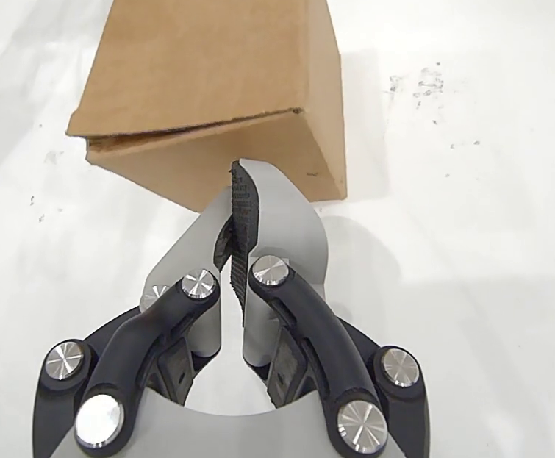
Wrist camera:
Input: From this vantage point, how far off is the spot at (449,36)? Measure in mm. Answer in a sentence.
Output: The estimated depth of the spot at (449,36) from the camera is 165 mm.
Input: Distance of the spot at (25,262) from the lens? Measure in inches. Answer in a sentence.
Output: The distance between the lens and the spot at (25,262) is 9.2 in.
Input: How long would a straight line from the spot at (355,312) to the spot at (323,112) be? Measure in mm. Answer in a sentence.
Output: The actual distance between the spot at (355,312) and the spot at (323,112) is close to 84 mm.
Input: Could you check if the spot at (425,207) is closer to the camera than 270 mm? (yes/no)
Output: yes
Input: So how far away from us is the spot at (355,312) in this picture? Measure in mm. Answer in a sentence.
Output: The estimated depth of the spot at (355,312) from the camera is 156 mm.
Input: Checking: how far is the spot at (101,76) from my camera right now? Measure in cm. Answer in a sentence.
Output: The distance between the lens and the spot at (101,76) is 12.6 cm.
